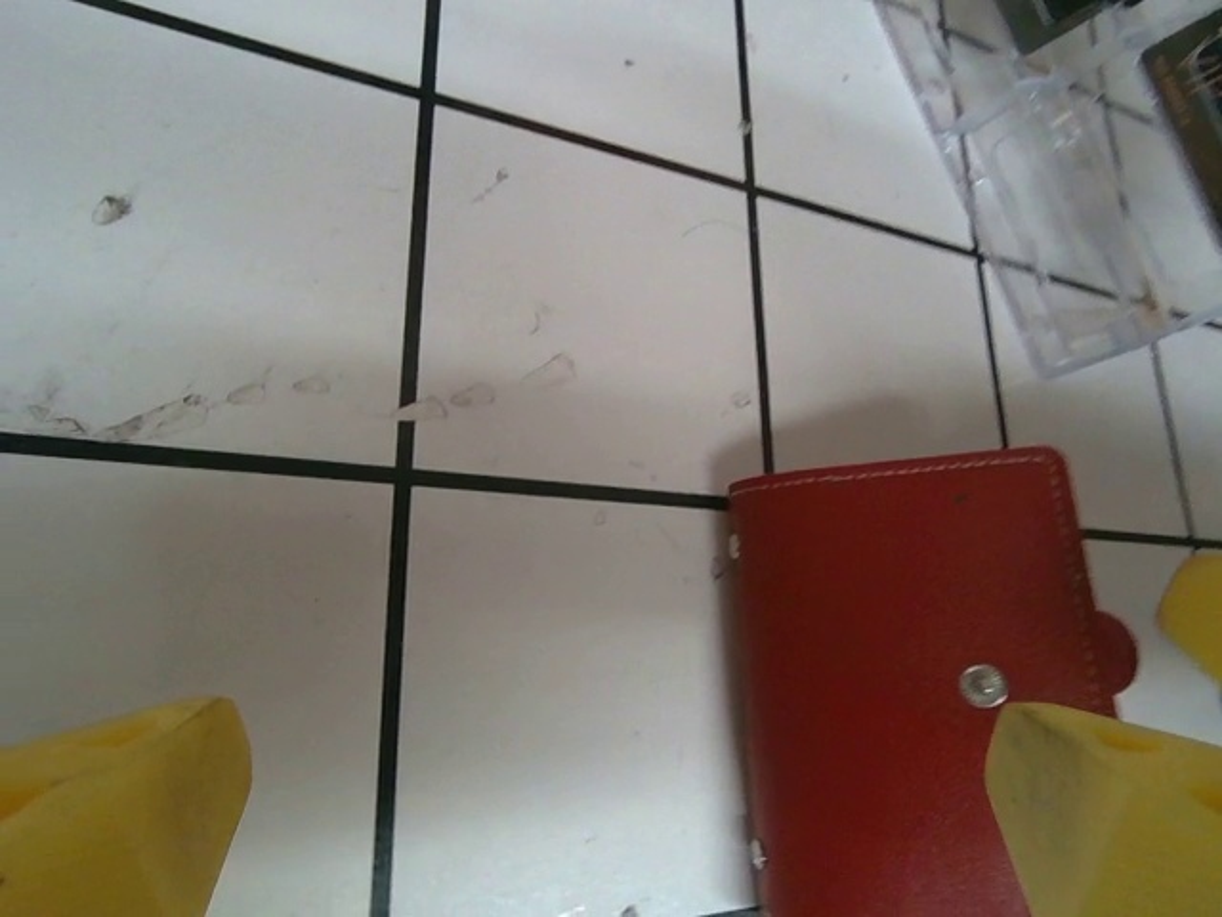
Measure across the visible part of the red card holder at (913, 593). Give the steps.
True size ≈ 8.3 cm
Edges: (745, 701), (1132, 675)
Apparent size = √((1132 − 745)² + (701 − 675)²) = 388 px
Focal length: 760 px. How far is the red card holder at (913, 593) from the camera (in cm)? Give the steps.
Depth = focal length × true size / apparent size = 760 × 8.3 / 388 = 16.3 cm
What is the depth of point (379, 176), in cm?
18.2
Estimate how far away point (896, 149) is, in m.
0.27
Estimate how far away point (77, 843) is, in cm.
6.6
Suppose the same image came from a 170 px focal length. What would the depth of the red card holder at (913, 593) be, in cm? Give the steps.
Depth = focal length × true size / apparent size = 170 × 8.3 / 388 = 3.6 cm
